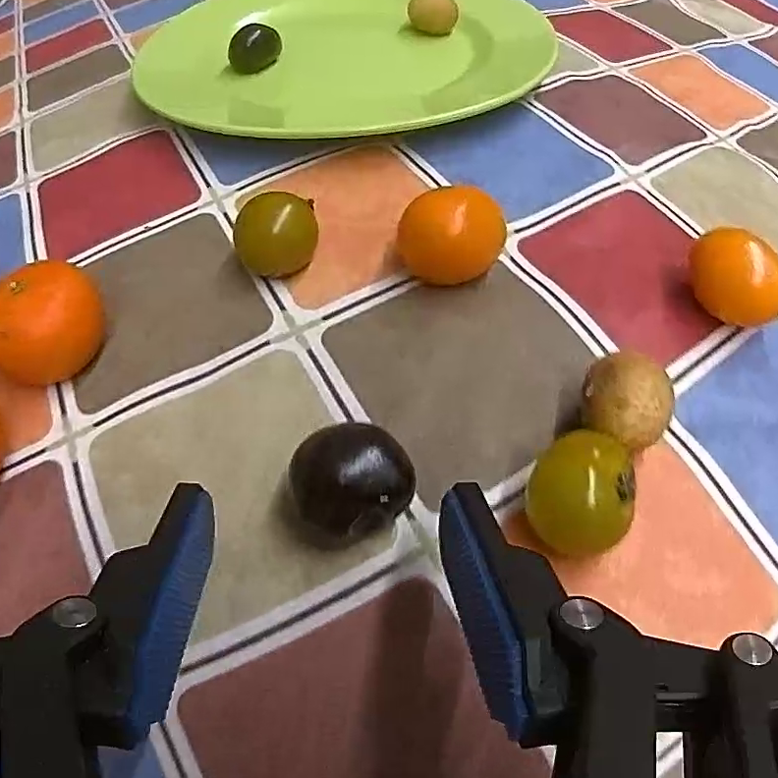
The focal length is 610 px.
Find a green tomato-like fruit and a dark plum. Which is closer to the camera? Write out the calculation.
Green tomato-like fruit: pixel (276, 233), depth ≈ 18.5 cm
Dark plum: pixel (353, 483), depth ≈ 12.8 cm
Comparison: 12.8 < 18.5
Closer: dark plum
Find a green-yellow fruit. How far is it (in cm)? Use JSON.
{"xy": [581, 490], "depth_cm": 11.9}
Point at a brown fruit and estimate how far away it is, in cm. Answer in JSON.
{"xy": [628, 400], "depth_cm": 13.0}
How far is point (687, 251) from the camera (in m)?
0.190
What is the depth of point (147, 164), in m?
0.252
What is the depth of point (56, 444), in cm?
16.5
